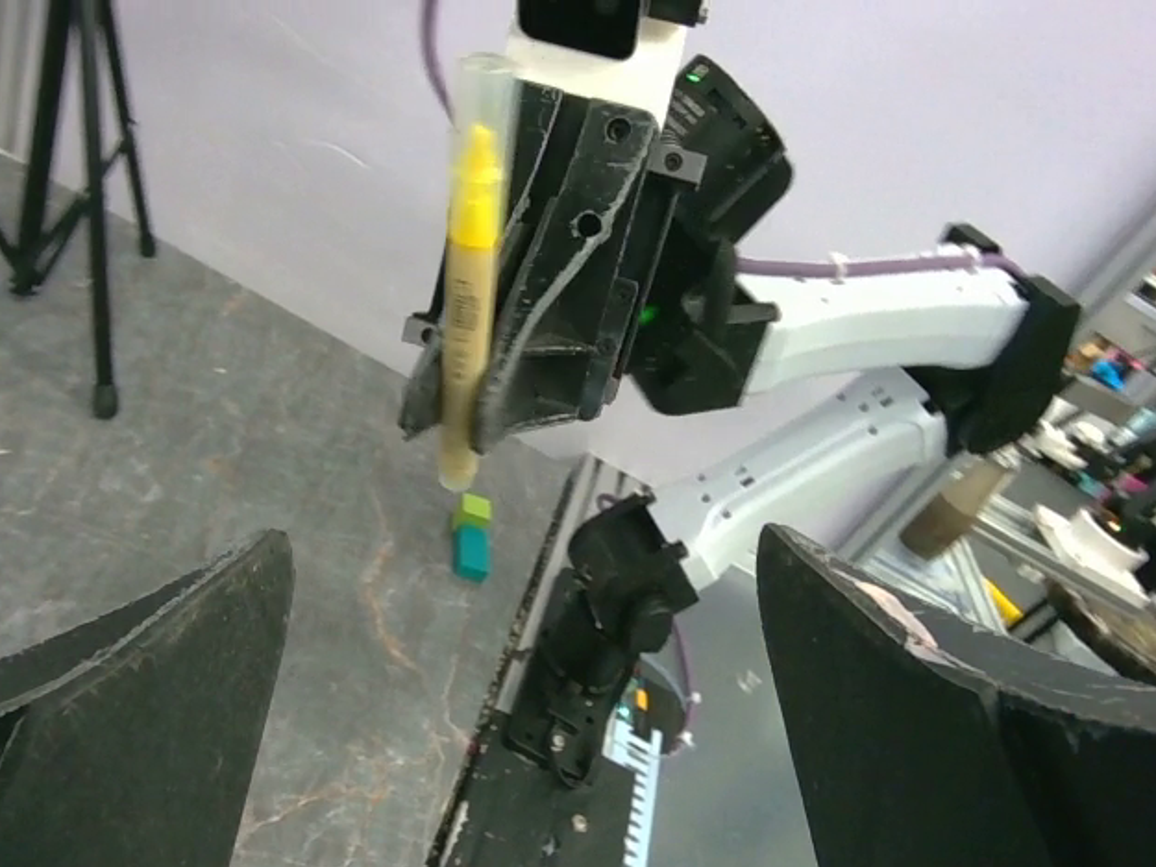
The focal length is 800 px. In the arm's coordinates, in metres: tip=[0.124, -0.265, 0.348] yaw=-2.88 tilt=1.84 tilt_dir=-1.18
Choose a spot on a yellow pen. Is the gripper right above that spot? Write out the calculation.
Yellow pen: pixel (483, 91)
Where the gripper would land: below the image
Offset right in the image ≈ -0.036 m
Offset up in the image ≈ 0.060 m
Image right, in the arm's axes = (cos(yaw), sin(yaw)) = (cos(-2.88), sin(-2.88)) = (-0.966, -0.259)
Image up, in the arm's axes = (-sin(yaw), cos(yaw)) = (0.259, -0.966)
Move = offset right × image right + offset up × image up = -0.036 × (-0.966, -0.259) + 0.060 × (0.259, -0.966) = (0.050, -0.049) m
New position = tip + move = (0.124, -0.265) + (0.050, -0.049) = (0.174, -0.314) m
Length of the move = √(0.050² + (-0.049)²) = 0.070 m
Lined up (within 0.02 m)? 0.070 ≥ 0.02, so no
